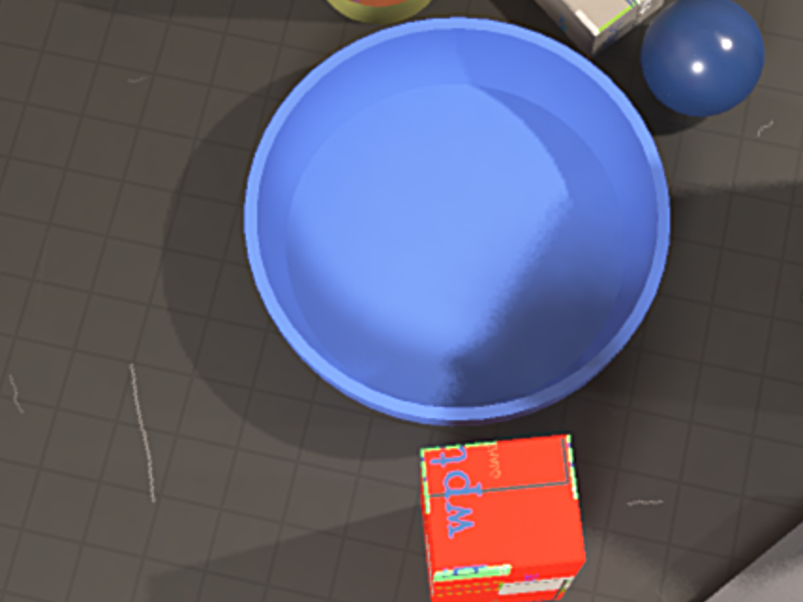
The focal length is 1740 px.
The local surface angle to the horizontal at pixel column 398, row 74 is 70 degrees.
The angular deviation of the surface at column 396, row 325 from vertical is 90 degrees.
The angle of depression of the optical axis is 74 degrees.
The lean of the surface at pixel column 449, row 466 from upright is 90 degrees.
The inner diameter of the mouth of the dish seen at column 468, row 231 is 5 inches.
